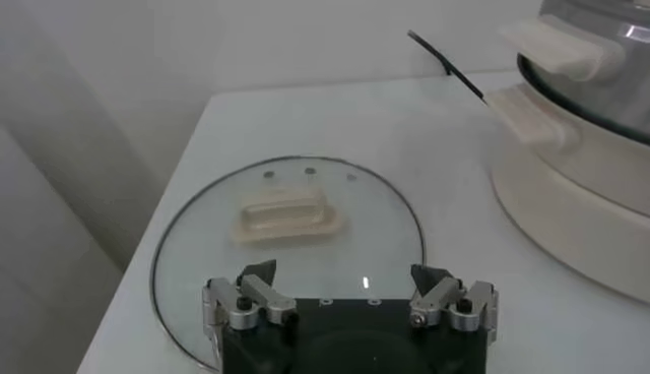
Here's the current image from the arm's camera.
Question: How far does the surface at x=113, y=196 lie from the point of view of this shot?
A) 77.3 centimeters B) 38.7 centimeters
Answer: A

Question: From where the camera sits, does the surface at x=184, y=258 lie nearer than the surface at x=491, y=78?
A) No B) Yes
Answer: B

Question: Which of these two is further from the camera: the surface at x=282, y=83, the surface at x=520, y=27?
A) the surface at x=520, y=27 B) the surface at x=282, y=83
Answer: B

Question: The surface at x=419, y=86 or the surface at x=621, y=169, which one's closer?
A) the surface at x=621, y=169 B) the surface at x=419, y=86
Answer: A

